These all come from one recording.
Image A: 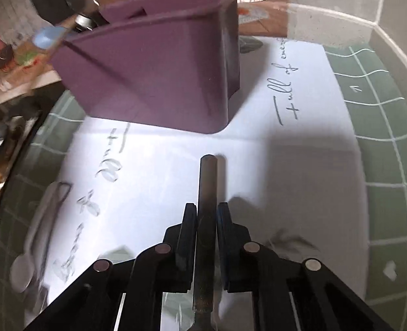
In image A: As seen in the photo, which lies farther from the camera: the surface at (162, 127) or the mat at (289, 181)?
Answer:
the surface at (162, 127)
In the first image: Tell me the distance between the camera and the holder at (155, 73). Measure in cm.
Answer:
12.4 cm
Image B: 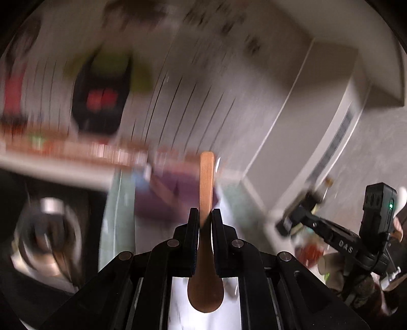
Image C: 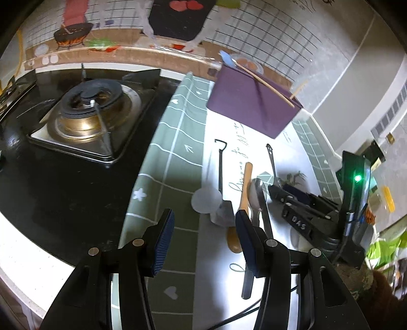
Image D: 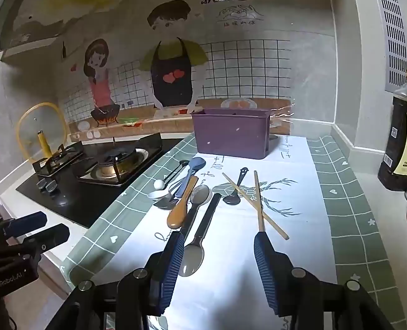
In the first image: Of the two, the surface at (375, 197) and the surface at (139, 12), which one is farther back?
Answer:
the surface at (139, 12)
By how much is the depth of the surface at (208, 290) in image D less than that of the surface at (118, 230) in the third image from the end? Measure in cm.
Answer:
10.5 cm
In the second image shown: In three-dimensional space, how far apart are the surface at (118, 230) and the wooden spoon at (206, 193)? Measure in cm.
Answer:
27.3 cm
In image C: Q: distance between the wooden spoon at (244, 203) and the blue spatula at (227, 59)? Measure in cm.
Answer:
24.8 cm
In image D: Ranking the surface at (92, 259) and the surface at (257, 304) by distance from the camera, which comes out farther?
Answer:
the surface at (92, 259)
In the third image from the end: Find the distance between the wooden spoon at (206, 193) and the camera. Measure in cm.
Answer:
12.3 cm
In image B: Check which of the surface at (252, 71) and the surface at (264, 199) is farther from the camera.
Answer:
the surface at (264, 199)
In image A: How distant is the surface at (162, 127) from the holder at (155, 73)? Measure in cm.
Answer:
6.5 cm
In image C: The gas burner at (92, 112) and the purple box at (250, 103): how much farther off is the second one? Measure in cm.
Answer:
11.1 cm
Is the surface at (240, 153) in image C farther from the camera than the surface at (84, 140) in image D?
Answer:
no
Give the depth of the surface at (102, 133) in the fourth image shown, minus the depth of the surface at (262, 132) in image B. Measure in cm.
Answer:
35.3 cm
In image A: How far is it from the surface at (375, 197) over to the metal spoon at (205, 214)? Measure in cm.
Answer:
13.5 cm
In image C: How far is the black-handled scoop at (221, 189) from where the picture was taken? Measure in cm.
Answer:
21.0 cm
